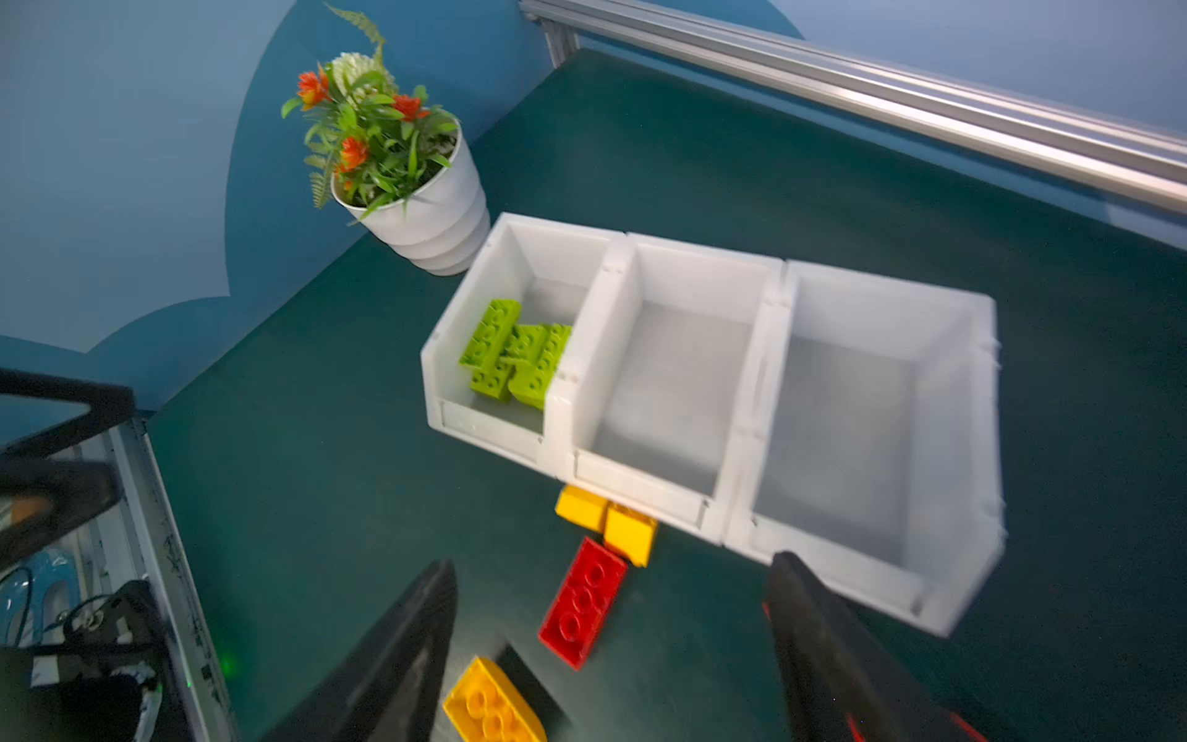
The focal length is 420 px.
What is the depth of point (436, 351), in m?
0.326
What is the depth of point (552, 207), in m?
0.481
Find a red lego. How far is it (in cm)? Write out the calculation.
Location: (591, 583)
Endpoints: (559, 592), (605, 615)
Size in the image = √((605 − 559)² + (615 − 592)²) = 51 px
Actual size ≈ 3.3 cm
Distance = focal length × actual size ÷ size in the image = 420 × 3.3 ÷ 51 = 27.2 cm
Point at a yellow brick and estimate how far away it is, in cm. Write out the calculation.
Location: (628, 527)
Endpoints: (604, 529), (652, 542)
Size in the image = √((652 − 604)² + (542 − 529)²) = 50 px
Actual size ≈ 3.4 cm
Distance = focal length × actual size ÷ size in the image = 420 × 3.4 ÷ 50 = 28.6 cm
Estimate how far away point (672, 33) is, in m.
0.456
